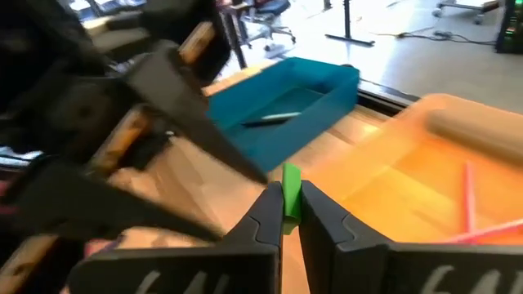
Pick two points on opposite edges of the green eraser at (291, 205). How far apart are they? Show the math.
Real size ≈ 2.8 cm
Opposite edges: (291, 164), (291, 232)
Size in pixels = 232 - 164 = 68 px
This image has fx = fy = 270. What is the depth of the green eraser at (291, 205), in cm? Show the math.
Distance from the camera = focal length × real size / size in pixels = 270 × 2.8 / 68 = 11.1 cm
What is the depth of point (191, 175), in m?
0.436
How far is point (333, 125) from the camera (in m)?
0.460
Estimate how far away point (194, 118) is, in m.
0.139
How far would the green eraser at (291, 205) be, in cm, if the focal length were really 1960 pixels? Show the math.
Distance from the camera = focal length × real size / size in pixels = 1960 × 2.8 / 68 = 80.7 cm
